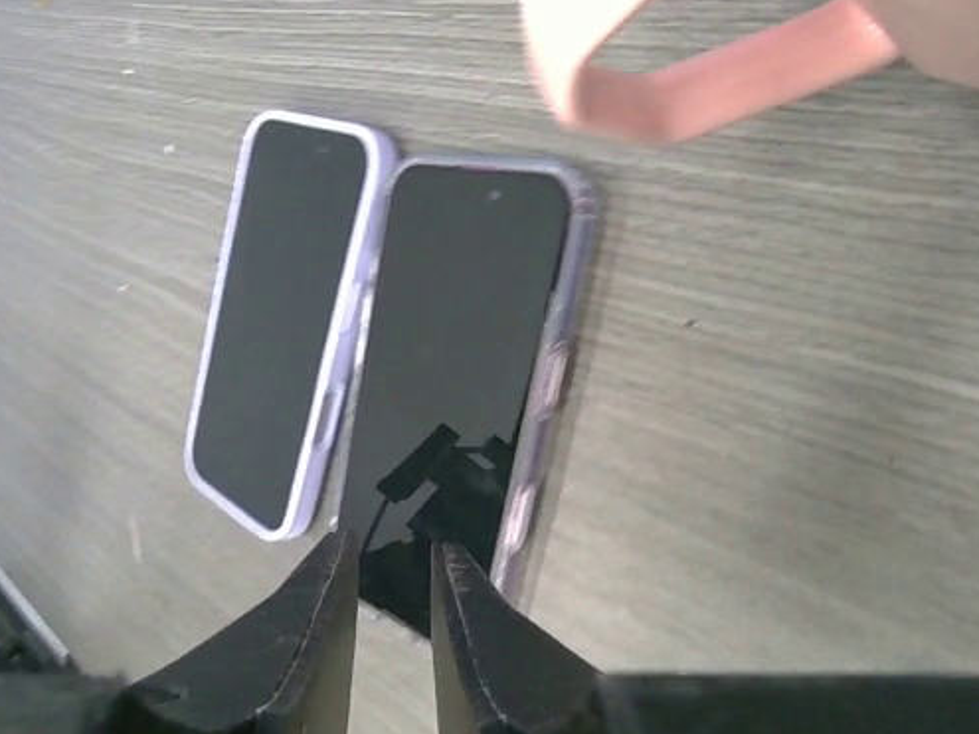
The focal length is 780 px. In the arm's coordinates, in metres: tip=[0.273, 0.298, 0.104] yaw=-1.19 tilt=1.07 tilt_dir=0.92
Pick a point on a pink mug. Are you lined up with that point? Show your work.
Pink mug: at (966, 38)
Where the gripper would land if lowered straight down: (609, 529)
Offset right in the picture ~ 0.087 m
Offset up in the picture ~ 0.080 m
Picture right, in the arm's axes = (cos(yaw), sin(yaw)) = (cos(-1.19), sin(-1.19)) = (0.372, -0.928)
Picture up, in the arm's axes = (-sin(yaw), cos(yaw)) = (0.928, 0.372)
Move = offset right * picture right + offset up * picture up = 0.087 * (0.372, -0.928) + 0.080 * (0.928, 0.372) = (0.107, -0.051) m
Goal = tip + move = (0.273, 0.298) + (0.107, -0.051) = (0.380, 0.247) m
Length of the move = sqrt(0.107**2 + (-0.051)**2) = 0.119 m
Lined up (within 0.02 m)? 0.119 >= 0.02, so no
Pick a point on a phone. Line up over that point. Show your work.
Phone: at (311, 177)
Where the gripper would land if lowered straight down: (609, 529)
Offset right in the picture ~ -0.103 m
Offset up in the picture ~ 0.116 m
Picture right, in the arm's axes = (cos(yaw), sin(yaw)) = (cos(-1.19), sin(-1.19)) = (0.372, -0.928)
Picture up, in the arm's axes = (-sin(yaw), cos(yaw)) = (0.928, 0.372)
Move = offset right * picture right + offset up * picture up = -0.103 * (0.372, -0.928) + 0.116 * (0.928, 0.372) = (0.069, 0.139) m
Goal = tip + move = (0.273, 0.298) + (0.069, 0.139) = (0.342, 0.437) m
Length of the move = sqrt(0.069**2 + 0.139**2) = 0.155 m
Already lined up (within 0.02 m)? 0.155 >= 0.02, so no
